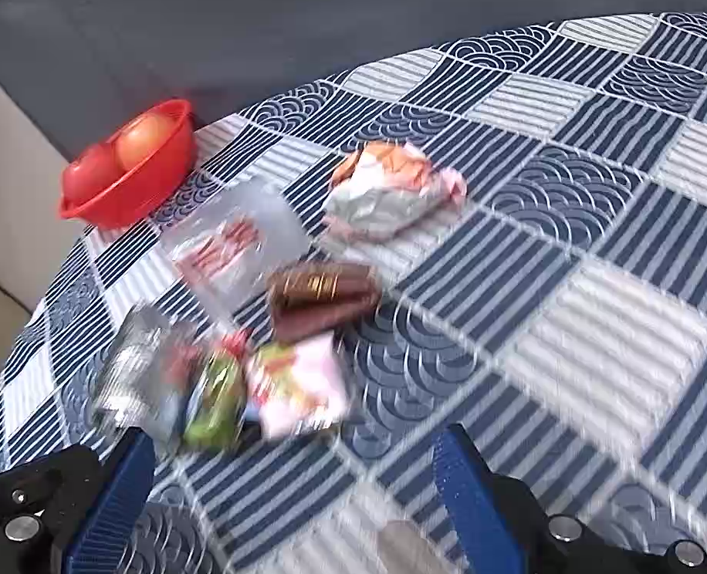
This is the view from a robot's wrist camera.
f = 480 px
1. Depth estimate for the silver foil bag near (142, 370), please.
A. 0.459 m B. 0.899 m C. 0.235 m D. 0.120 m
C
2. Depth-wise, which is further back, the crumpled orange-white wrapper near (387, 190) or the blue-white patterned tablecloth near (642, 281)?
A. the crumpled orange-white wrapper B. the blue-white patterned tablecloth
A
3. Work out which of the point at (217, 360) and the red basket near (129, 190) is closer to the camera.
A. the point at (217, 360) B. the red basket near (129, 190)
A
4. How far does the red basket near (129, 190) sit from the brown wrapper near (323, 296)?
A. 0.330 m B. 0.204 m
A
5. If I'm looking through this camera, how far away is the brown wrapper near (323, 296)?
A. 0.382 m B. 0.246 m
B
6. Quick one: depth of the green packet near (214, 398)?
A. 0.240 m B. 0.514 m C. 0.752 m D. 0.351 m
A
